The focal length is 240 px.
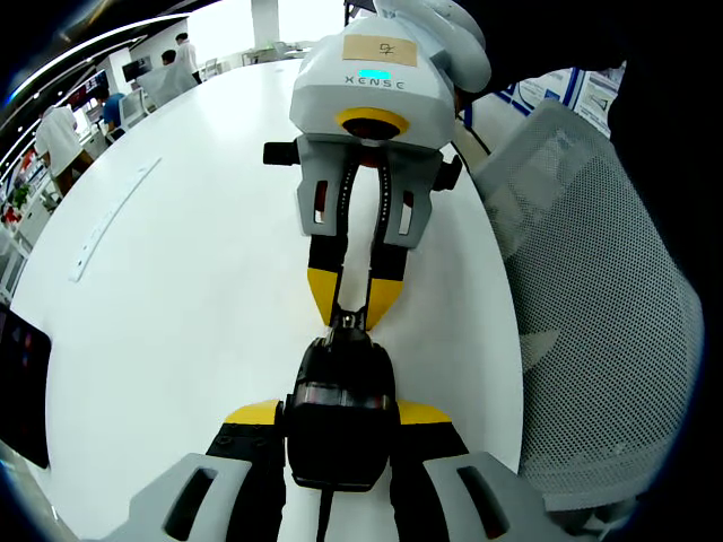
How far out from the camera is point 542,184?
208mm

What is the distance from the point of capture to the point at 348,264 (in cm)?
21.6

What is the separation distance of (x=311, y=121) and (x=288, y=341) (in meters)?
0.151

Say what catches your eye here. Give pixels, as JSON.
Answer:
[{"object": "grey mesh chair", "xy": [588, 317]}]

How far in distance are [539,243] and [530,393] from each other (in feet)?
0.557

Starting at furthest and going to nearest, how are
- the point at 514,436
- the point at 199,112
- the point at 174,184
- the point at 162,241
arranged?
the point at 199,112
the point at 174,184
the point at 162,241
the point at 514,436

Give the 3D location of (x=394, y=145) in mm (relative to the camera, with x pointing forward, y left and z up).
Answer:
(124, -27, 84)

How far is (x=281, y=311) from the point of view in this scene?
19.1 centimetres

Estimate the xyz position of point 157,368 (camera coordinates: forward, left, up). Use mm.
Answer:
(155, 172, -74)

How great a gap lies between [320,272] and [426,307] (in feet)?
0.324

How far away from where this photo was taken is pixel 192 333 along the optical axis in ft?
0.576

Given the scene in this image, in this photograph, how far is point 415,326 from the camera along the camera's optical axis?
0.191 m

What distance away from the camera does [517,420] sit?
0.150 m

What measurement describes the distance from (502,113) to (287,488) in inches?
103.68

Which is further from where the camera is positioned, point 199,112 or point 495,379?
point 199,112

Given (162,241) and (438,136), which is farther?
(162,241)

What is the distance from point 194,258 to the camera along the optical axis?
21.3 centimetres

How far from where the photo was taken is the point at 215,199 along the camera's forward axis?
0.257 meters
